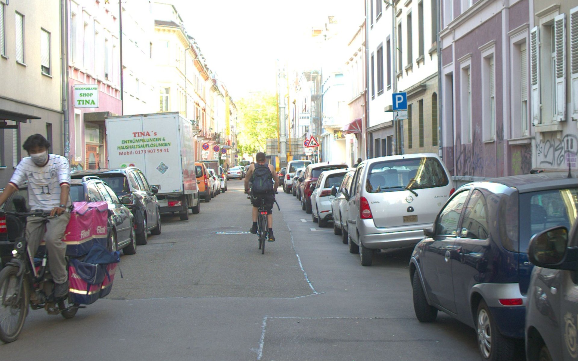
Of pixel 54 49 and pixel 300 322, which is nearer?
pixel 300 322

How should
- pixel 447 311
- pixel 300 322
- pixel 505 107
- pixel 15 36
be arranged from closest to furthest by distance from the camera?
pixel 447 311 → pixel 300 322 → pixel 505 107 → pixel 15 36

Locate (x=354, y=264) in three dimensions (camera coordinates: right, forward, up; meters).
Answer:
(1.06, 16.35, -1.39)

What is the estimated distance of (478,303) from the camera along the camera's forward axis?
791cm

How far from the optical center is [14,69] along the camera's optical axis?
88.2 feet

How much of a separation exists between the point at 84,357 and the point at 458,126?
22580 mm

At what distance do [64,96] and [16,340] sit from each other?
24775 mm

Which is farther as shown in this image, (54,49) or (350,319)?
(54,49)

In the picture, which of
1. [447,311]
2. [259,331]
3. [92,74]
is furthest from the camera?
[92,74]

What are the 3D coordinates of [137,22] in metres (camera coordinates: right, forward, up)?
(-7.45, 51.32, 7.64)

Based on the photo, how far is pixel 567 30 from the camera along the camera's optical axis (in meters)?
17.9

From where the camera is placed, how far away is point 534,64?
21130 mm

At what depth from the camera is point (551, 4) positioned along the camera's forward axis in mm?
19161

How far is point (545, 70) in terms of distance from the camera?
63.4ft

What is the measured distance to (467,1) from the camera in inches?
1095

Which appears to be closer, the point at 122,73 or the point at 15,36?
the point at 15,36

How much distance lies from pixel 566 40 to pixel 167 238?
31.9ft

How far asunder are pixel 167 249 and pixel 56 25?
14.5 m

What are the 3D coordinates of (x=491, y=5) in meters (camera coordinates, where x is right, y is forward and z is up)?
(4.69, 23.65, 3.91)

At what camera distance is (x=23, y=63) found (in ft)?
91.2

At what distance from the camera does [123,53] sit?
46790mm

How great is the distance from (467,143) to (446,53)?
14.0 feet

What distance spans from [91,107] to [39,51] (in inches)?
241
